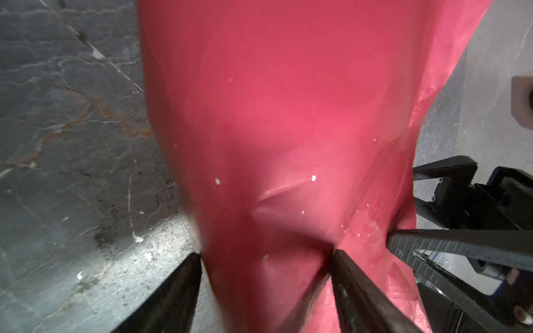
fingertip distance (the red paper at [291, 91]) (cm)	8.1
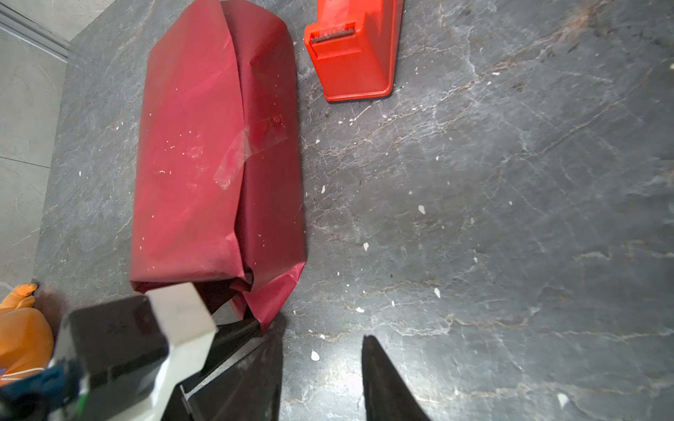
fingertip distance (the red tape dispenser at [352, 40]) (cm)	16.6
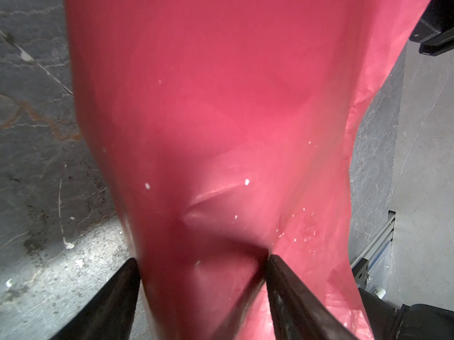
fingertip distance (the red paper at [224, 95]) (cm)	8.0
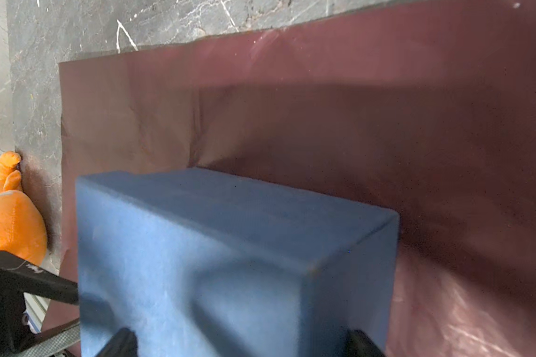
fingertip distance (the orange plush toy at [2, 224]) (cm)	38.8
